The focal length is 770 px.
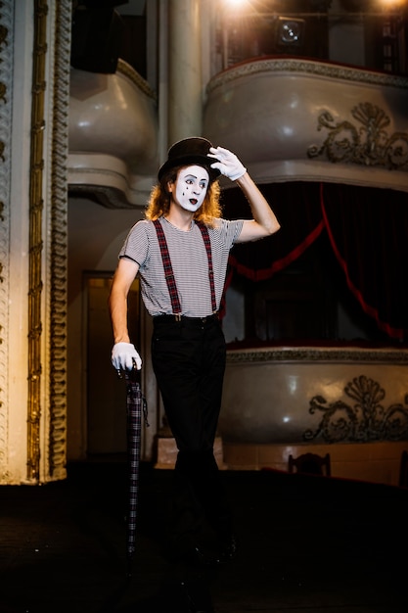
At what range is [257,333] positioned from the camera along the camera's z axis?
8.94 meters

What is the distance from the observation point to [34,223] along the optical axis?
17.0 ft

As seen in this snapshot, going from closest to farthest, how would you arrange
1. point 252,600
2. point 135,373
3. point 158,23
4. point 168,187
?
point 252,600, point 135,373, point 168,187, point 158,23

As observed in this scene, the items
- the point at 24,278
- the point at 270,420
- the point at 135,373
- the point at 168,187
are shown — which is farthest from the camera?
the point at 270,420

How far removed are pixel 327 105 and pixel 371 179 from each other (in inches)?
36.6

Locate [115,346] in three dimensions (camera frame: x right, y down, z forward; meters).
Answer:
(-0.30, 0.13, 2.60)

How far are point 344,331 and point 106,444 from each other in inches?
126

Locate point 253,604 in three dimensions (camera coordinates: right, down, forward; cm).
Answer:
(14, 83, 214)

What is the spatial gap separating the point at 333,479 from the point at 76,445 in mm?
4262

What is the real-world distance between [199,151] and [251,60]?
549 centimetres

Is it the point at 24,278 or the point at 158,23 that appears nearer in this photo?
the point at 24,278

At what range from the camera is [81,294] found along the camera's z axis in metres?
8.82

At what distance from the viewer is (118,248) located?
8.91 meters

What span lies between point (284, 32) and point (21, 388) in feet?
19.0

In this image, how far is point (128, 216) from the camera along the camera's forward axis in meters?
8.87

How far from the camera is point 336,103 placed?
803 centimetres

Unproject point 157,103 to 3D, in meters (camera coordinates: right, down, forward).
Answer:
(-0.53, -2.27, 8.61)

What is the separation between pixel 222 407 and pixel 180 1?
440cm

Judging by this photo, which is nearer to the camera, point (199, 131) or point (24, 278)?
point (24, 278)

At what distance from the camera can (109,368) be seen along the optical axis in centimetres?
954

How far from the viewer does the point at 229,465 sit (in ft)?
25.0

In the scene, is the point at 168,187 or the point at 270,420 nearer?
the point at 168,187

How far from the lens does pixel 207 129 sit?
829 centimetres
